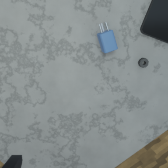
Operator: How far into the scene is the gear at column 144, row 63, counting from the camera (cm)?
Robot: Estimated at 43.5 cm.
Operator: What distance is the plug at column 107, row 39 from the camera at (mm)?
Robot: Around 382 mm.
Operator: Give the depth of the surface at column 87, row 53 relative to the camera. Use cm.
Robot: The camera is 42.1 cm from the surface at column 87, row 53.
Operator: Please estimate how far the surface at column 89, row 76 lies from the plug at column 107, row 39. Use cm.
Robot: It's about 9.3 cm.
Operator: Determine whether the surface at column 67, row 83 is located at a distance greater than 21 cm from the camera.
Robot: yes
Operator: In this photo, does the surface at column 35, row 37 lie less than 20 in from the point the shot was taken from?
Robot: yes
